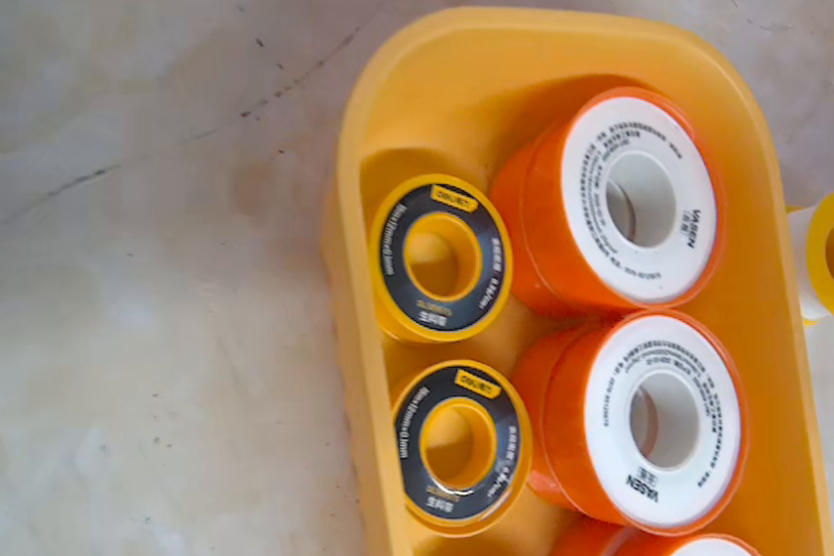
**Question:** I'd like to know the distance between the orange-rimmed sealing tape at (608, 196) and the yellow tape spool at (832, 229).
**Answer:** about 152 millimetres

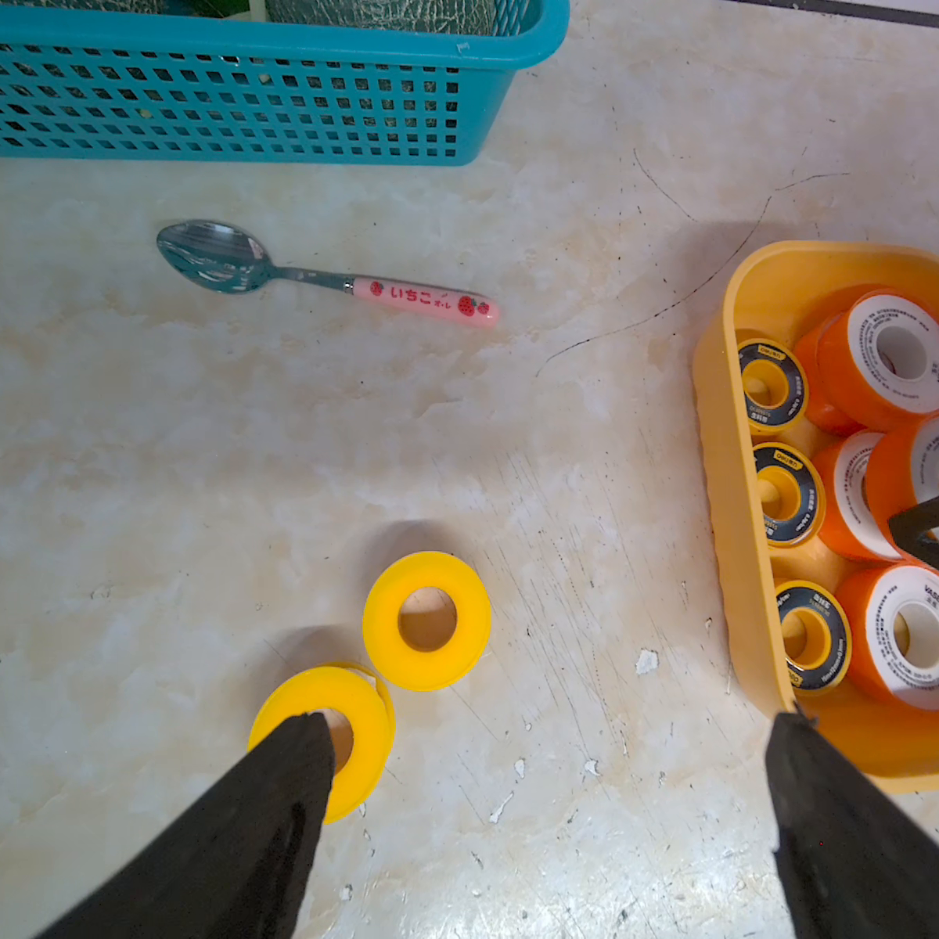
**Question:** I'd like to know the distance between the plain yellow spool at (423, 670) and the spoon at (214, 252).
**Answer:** about 222 millimetres

